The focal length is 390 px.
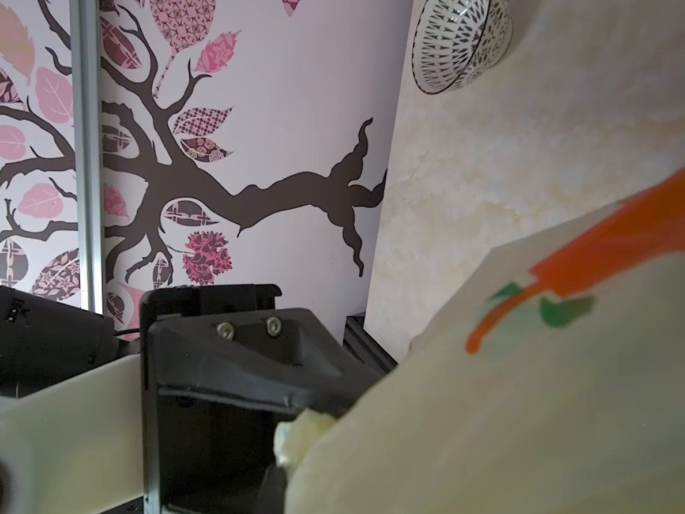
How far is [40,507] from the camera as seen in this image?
106 millimetres

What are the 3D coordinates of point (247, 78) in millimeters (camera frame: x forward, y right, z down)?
(564, -144, -247)

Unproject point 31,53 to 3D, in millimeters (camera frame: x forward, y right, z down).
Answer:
(450, -401, -245)

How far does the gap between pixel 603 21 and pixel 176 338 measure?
383mm

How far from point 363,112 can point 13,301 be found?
569 mm

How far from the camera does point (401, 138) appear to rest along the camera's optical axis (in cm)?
59.0

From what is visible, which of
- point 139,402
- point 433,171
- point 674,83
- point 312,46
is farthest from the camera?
point 312,46

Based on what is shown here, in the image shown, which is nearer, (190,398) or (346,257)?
(190,398)

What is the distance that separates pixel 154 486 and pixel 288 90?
1.832ft

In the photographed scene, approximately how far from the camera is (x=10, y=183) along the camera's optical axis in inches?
18.59

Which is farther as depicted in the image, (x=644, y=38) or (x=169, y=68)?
(x=169, y=68)

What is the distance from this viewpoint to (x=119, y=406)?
0.138 m

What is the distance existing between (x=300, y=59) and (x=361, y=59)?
0.101 m

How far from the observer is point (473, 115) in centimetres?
45.7

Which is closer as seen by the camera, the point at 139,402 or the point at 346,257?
the point at 139,402

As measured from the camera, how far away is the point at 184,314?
15.6 centimetres

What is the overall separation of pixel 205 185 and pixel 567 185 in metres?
0.461

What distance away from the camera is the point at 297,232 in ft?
2.156

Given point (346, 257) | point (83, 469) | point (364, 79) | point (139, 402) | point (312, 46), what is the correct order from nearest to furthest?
point (83, 469), point (139, 402), point (312, 46), point (364, 79), point (346, 257)

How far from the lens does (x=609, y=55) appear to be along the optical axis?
0.329m

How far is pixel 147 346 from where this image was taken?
0.479 feet

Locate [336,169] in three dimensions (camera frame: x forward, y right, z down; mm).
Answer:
(655, -15, -137)

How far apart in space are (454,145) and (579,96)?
14.7 cm
